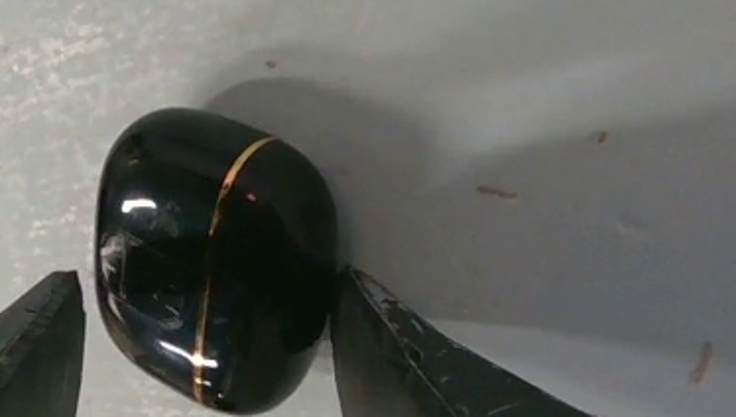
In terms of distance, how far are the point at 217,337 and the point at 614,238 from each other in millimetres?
62

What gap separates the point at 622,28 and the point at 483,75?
2.0cm

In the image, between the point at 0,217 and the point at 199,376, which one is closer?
the point at 199,376

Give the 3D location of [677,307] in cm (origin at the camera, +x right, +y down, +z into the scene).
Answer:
(4.3, 1.4, 13.0)

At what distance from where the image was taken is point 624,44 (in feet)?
0.393

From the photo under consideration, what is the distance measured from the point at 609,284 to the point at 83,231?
107 mm

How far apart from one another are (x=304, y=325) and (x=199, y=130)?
3.7 centimetres

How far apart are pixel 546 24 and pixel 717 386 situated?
0.189 ft

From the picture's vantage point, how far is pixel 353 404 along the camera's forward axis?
130 mm

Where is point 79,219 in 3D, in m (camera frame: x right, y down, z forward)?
(-0.063, 0.002, 0.177)

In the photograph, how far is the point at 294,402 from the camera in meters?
0.169

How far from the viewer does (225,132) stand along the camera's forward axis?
0.454ft

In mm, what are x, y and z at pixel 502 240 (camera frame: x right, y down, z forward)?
(20, 5, 138)

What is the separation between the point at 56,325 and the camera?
111mm

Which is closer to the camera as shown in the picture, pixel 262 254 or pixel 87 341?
pixel 262 254

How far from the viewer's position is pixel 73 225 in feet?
0.585

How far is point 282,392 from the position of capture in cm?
14.9

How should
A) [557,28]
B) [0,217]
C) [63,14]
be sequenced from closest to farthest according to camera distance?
[557,28], [63,14], [0,217]

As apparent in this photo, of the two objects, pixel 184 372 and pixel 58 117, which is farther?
pixel 58 117

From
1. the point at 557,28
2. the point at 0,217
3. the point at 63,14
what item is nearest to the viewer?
the point at 557,28

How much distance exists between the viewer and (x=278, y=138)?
0.142 metres

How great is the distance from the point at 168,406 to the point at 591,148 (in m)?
0.110

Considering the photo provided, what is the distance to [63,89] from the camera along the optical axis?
16.5cm
